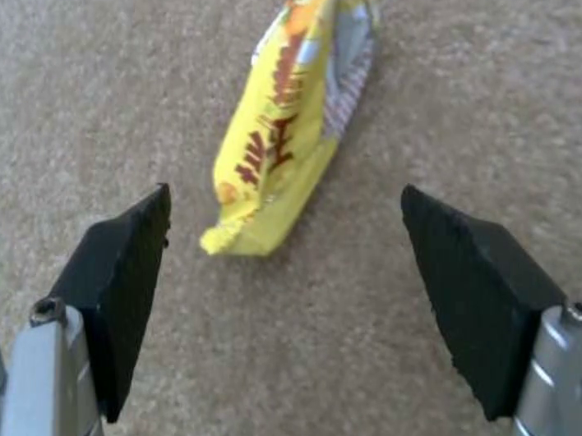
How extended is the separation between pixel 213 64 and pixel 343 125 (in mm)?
88

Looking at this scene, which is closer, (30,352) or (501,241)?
(30,352)

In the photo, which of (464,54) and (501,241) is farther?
(464,54)

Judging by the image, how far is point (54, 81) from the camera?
0.922 ft

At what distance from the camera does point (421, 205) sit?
0.401 feet

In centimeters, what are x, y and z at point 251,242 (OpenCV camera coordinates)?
(-1.6, 0.7, 15.7)

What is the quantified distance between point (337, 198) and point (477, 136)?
0.06 meters

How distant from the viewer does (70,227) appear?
228 mm

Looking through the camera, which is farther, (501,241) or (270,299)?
(270,299)

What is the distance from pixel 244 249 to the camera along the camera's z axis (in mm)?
157

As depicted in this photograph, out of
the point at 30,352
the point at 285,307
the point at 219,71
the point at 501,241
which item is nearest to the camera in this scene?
the point at 30,352

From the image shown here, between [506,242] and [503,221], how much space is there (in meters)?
0.05

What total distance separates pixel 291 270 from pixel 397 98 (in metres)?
0.07

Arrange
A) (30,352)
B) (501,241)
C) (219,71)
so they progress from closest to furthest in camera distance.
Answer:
1. (30,352)
2. (501,241)
3. (219,71)

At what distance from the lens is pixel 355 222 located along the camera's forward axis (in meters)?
0.17

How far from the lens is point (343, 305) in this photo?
15.7 cm

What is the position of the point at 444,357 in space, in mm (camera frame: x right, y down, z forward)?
(51, 36, 140)

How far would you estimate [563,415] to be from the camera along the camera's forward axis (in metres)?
0.08

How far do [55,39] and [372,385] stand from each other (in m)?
0.30

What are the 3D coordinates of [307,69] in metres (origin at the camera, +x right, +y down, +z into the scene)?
(0.005, -0.040, 0.145)

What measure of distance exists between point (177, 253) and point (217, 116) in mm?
58

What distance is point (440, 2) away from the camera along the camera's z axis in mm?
180

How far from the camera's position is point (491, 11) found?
0.17 metres
